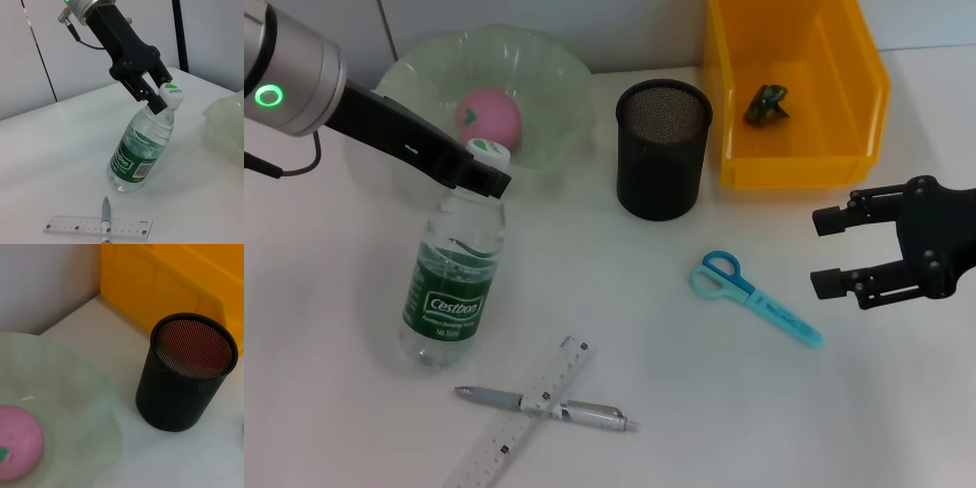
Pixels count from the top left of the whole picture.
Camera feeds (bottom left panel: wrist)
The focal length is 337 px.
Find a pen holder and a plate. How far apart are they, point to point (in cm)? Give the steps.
Pen holder: at (185, 380), depth: about 29.3 cm
Plate: at (75, 388), depth: about 35.2 cm
Difference across the image: about 10.6 cm
Depth difference = 35.2 - 29.3 = 5.9 cm
Distance = sqrt(difference across the image^2 + depth difference^2) = sqrt(10.6^2 + 5.9^2) = 12.1 cm
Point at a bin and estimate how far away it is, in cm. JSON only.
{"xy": [180, 283], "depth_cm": 35.3}
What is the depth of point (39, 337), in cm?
35.0
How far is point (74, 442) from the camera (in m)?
0.34
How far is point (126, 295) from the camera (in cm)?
43.6
